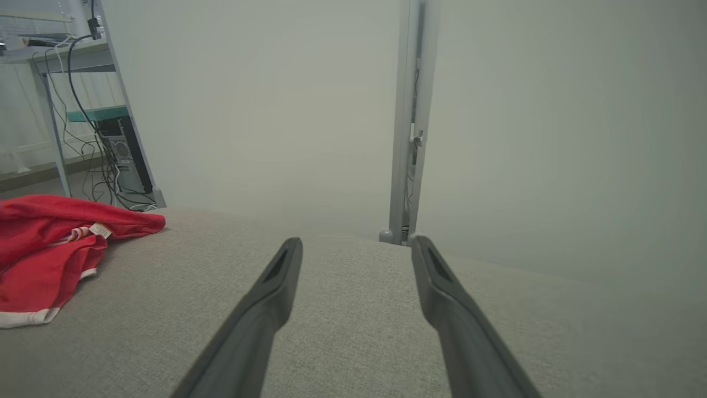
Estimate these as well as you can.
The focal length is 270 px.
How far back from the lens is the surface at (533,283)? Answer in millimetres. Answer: 346 millimetres.
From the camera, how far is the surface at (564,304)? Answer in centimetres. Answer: 30.7 centimetres.
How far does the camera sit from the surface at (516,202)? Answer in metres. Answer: 0.582 metres.
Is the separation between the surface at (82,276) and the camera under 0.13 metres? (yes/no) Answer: No.
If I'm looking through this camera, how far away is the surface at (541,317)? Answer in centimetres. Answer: 28.6 centimetres.
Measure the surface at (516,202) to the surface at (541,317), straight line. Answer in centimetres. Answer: 36.2 centimetres.
